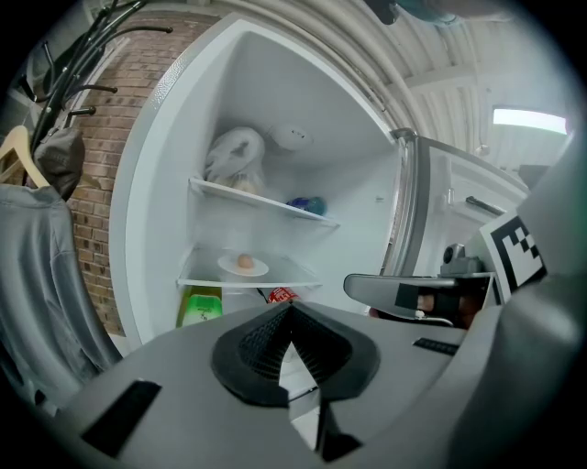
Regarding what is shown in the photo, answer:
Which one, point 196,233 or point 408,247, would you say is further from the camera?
point 196,233

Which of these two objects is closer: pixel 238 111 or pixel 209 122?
pixel 209 122

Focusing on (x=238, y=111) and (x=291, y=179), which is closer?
(x=238, y=111)

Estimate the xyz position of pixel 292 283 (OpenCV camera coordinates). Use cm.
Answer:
(0.0, 13.8, 37.3)

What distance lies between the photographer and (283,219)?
2.086 feet

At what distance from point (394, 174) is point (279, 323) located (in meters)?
0.41

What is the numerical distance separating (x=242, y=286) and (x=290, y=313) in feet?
0.78

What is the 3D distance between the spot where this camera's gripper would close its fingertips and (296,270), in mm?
393

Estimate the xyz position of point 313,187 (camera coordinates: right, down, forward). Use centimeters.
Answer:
(8.6, -19.4, 54.8)

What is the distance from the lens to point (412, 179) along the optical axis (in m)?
0.26

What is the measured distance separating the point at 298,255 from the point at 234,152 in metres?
0.44

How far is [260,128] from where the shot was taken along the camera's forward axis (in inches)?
12.86

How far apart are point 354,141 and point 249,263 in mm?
449

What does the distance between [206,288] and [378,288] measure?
0.40 metres

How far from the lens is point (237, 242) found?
545mm

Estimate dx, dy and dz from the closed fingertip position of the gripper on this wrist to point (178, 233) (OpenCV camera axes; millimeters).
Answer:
(-220, -56, 105)

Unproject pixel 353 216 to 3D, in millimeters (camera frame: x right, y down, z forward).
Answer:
(181, -53, 387)

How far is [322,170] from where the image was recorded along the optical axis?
1.694 feet

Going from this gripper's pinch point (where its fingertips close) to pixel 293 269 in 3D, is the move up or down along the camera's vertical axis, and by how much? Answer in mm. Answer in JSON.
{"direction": "down", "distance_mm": 78}

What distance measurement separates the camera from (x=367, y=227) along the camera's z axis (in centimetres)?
34.8

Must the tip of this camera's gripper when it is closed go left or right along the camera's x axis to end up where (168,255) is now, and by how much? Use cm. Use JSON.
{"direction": "left", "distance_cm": 19.9}

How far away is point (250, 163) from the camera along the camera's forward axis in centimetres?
36.9

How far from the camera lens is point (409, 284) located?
8.2cm

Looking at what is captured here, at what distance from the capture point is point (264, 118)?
285 millimetres

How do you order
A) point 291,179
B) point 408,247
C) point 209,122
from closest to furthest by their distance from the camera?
point 209,122
point 408,247
point 291,179

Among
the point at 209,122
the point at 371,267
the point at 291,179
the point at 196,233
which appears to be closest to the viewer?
the point at 209,122

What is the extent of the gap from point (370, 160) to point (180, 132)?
44.2cm
